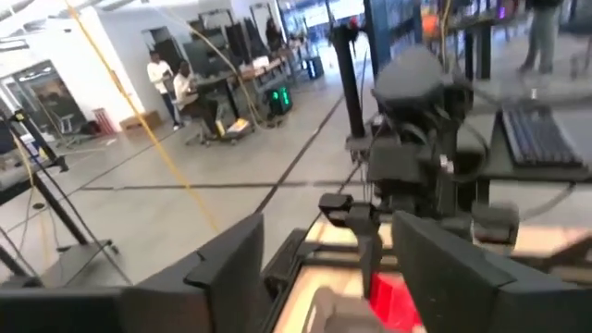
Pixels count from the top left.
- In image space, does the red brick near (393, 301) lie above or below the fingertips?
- In the image, the red brick near (393, 301) is below the fingertips.
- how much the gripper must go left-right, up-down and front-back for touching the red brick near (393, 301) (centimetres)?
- 7.2 cm right, 14.0 cm down and 10.7 cm forward to get there.
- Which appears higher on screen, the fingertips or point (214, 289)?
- In the shot, the fingertips appear higher than point (214, 289).
